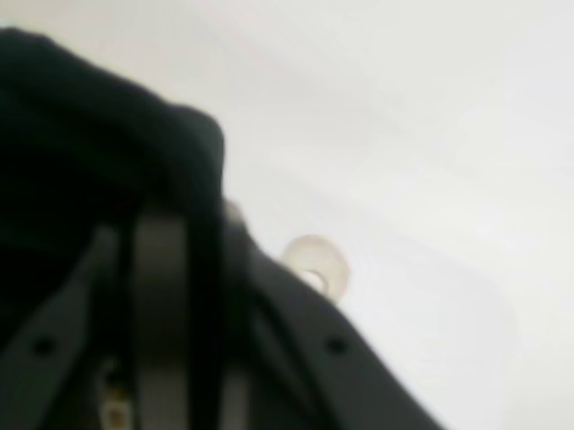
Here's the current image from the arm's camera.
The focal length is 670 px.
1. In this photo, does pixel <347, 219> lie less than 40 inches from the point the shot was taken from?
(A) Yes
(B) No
A
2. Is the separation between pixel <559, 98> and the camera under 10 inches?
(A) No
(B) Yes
A
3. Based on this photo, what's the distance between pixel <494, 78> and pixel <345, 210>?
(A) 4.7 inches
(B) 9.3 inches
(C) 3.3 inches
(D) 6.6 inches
D
